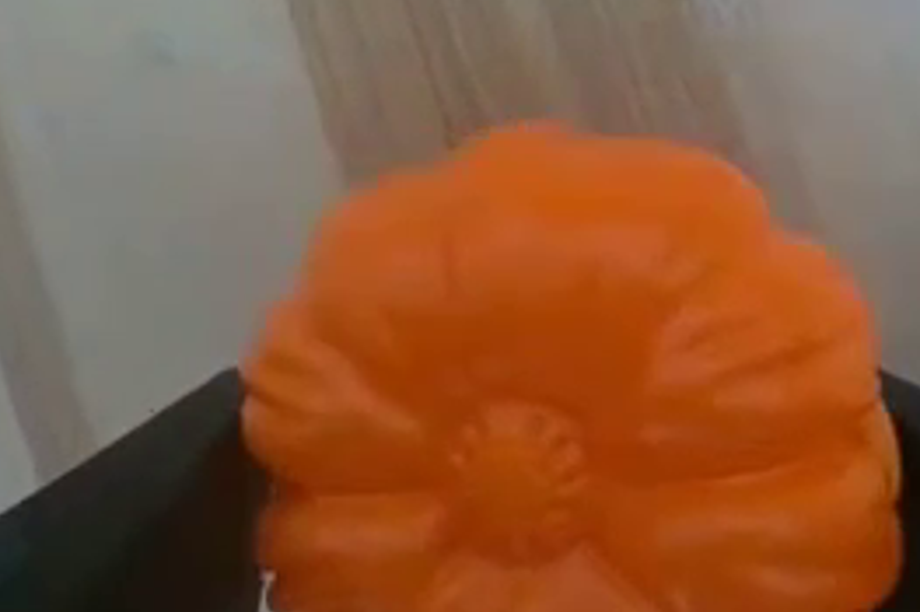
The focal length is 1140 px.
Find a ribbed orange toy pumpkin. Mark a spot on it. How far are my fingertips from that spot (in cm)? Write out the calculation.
Where the fingertips would meet: pixel (550, 405), depth ≈ 10.9 cm
Ribbed orange toy pumpkin: pixel (533, 445), depth ≈ 8.2 cm
Ahead = object depth − fingertip depth = 8.2 − 10.9 = -2.7 cm
Right of the fingertips ≈ -0.4 cm
Down from the fingertips ≈ -0.2 cm
Distance = √(ahead² + right² + down²) = √((-2.7)² + (-0.4)² + (-0.2)²) = 2.7 cm
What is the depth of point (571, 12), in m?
0.111
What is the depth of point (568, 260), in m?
0.081
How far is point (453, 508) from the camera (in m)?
0.083
